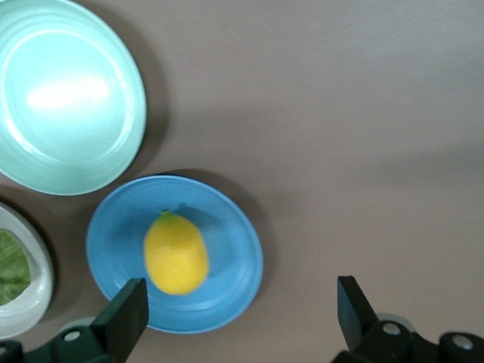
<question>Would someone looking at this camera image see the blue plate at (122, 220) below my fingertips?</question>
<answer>No.</answer>
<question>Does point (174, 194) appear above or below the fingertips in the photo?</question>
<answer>Above.</answer>
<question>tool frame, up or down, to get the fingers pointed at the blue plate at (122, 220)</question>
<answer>Down.</answer>
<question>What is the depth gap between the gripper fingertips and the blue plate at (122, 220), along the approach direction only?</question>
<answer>Around 0.202 m.</answer>
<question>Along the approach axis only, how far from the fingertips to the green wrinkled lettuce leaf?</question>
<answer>Around 0.197 m.</answer>
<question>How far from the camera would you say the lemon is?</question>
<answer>Around 0.322 m.</answer>
